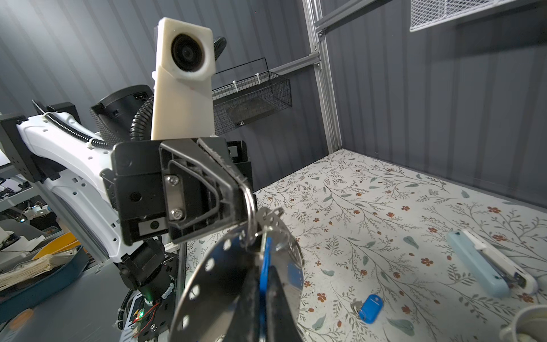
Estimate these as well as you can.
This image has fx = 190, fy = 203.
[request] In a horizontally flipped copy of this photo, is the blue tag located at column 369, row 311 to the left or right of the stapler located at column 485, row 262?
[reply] right
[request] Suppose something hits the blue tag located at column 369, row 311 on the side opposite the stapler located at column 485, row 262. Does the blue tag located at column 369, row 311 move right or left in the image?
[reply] right
